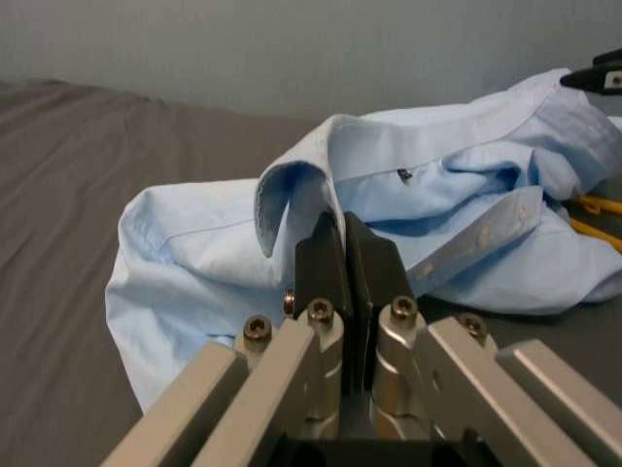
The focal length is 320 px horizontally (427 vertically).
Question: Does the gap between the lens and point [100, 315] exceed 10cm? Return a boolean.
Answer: True

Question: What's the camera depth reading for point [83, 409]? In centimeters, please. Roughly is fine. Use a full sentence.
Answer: The photo places point [83, 409] at a depth of 23cm.

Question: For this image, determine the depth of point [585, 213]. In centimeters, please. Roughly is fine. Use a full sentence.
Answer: The depth of point [585, 213] is 39cm.

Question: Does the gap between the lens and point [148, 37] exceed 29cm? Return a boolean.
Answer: True

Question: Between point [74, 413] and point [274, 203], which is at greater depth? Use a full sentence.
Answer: Between point [74, 413] and point [274, 203], the object deeper in the scene is point [74, 413].

